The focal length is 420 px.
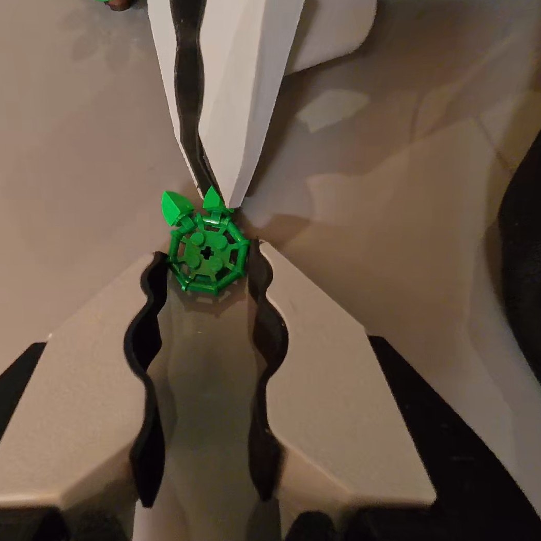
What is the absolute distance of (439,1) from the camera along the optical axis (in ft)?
0.617

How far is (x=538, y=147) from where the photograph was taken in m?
0.143

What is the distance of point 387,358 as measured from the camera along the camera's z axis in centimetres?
9.3

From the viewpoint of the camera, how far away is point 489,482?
0.069 meters

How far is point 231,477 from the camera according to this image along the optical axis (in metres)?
0.132

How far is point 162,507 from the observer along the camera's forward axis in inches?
5.01

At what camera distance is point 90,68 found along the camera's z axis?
0.172 m

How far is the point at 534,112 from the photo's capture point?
0.577 feet
